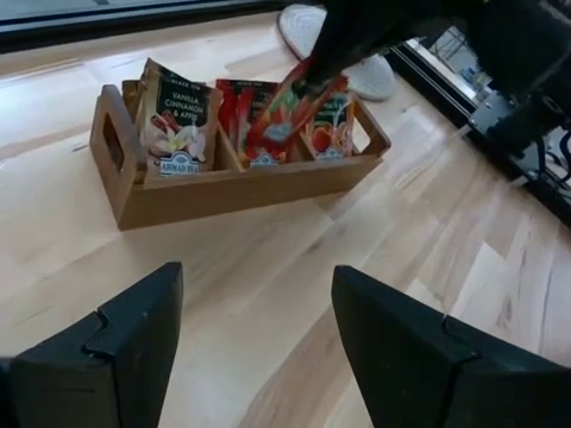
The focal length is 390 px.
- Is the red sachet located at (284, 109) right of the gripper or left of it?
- right
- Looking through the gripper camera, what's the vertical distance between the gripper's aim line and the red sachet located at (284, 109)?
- up by 3.2cm
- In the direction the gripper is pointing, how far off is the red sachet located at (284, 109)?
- 21.1cm
